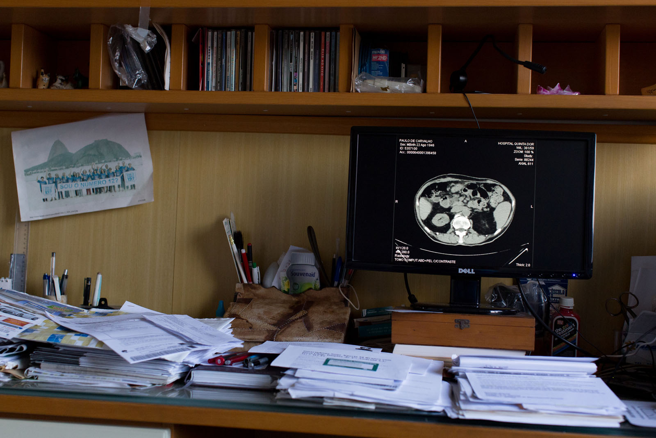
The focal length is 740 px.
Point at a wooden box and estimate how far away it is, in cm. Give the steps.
Location: (464, 330)
Edge pixels: (392, 326), (534, 333)
Apparent size = sqrt((534 - 392)**2 + (333 - 326)**2) = 142 px
Physical size ~ 28.1 cm
Distance = focal length * physical size / apparent size = 740 * 28.1 / 142 = 146.4 cm
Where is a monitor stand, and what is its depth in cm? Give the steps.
Location: (463, 299)
Edge pixels: (413, 303), (518, 310)
Apparent size = sqrt((518 - 413)**2 + (310 - 303)**2) = 105 px
Physical size ~ 22.1 cm
Distance = focal length * physical size / apparent size = 740 * 22.1 / 105 = 155.8 cm
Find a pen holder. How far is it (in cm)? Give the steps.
Location: (288, 315)
Edge pixels: (225, 313), (348, 317)
Apparent size = sqrt((348 - 225)**2 + (317 - 313)**2) = 123 px
Physical size ~ 27.0 cm
Distance = focal length * physical size / apparent size = 740 * 27.0 / 123 = 162.4 cm
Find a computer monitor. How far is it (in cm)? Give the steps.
Location: (472, 205)
Edge pixels: (349, 201), (592, 209)
Apparent size = sqrt((592 - 349)**2 + (209 - 201)**2) = 243 px
Physical size ~ 50.6 cm
Distance = focal length * physical size / apparent size = 740 * 50.6 / 243 = 154.1 cm
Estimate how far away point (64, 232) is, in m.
1.869
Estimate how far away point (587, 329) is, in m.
1.705
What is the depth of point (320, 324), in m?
1.598
